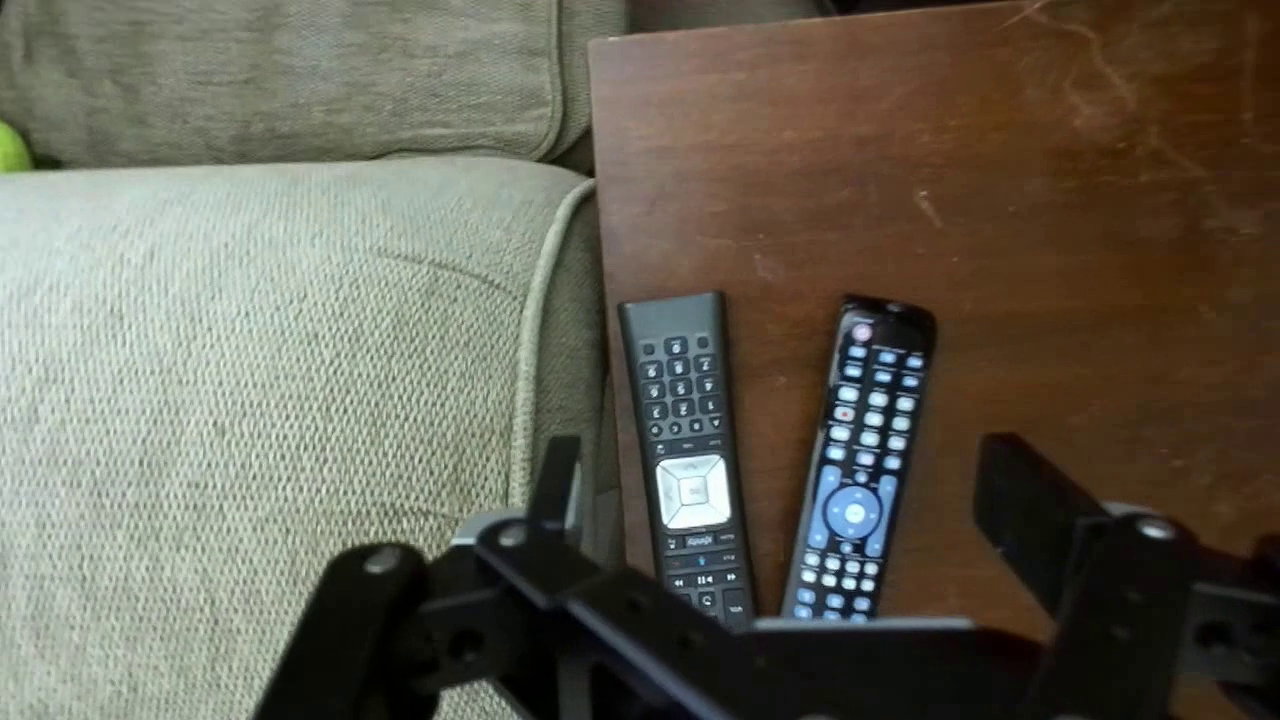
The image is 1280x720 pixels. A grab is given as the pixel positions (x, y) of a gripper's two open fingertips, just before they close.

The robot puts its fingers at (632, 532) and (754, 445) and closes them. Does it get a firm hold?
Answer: Yes

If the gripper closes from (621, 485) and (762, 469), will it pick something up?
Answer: Yes

